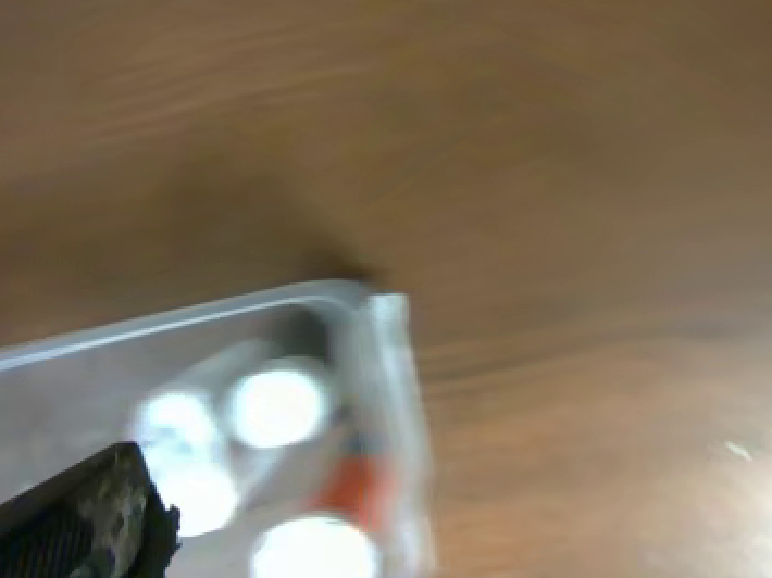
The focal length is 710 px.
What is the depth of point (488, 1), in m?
0.359
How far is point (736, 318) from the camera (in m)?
0.365
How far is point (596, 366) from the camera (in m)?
0.369
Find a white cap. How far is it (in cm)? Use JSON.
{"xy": [316, 557], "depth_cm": 23.5}
